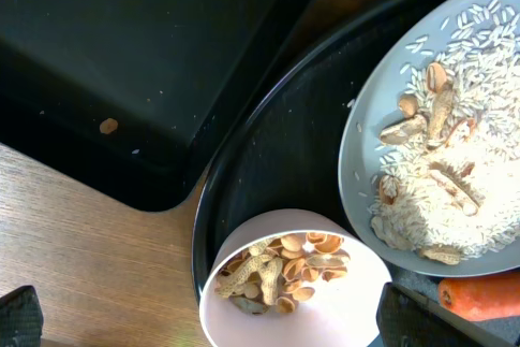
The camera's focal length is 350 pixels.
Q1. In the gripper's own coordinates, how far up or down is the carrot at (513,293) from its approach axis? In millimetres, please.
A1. It's 104 millimetres down in the gripper's frame.

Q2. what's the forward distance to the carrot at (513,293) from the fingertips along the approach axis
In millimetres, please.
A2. 110 millimetres forward.

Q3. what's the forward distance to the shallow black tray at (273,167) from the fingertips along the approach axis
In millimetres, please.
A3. 139 millimetres forward.

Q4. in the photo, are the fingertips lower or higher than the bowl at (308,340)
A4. In the photo, the fingertips appear higher than the bowl at (308,340).

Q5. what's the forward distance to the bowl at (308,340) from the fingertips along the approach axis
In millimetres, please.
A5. 106 millimetres forward.

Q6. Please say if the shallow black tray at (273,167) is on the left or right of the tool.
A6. Right, judging by the image.

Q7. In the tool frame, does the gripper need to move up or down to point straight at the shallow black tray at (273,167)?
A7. It's down.

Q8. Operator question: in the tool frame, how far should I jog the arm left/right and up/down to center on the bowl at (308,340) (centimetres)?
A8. You'd move 7.2 centimetres right and 14.6 centimetres down.

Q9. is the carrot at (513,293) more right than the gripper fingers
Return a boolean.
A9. true

